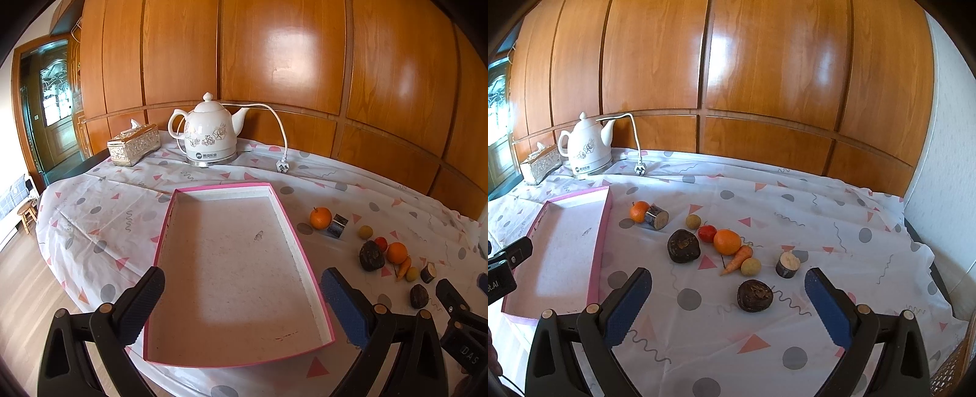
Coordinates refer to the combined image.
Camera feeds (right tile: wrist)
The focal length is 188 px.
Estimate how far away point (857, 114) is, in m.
0.383
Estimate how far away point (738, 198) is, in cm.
40.7
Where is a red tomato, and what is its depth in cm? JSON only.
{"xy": [707, 234], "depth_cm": 28.9}
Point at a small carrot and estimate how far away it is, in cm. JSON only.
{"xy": [738, 259], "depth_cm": 26.2}
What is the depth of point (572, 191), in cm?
37.5
